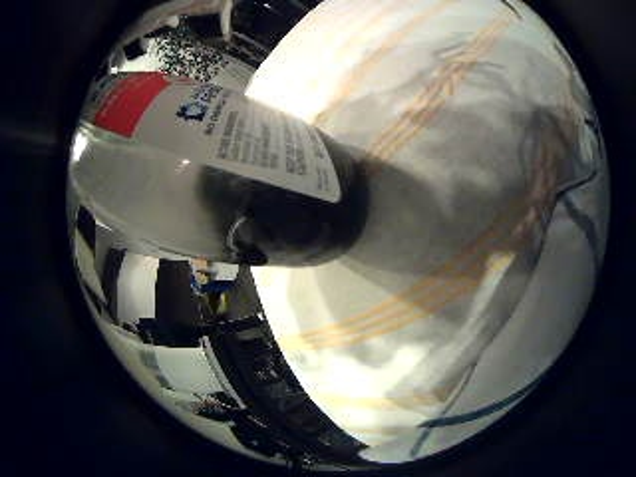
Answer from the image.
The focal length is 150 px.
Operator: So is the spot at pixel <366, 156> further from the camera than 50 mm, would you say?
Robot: yes
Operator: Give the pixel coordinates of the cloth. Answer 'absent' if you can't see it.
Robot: <448, 150>
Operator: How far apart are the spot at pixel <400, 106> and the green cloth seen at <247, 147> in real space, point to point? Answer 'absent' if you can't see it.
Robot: absent
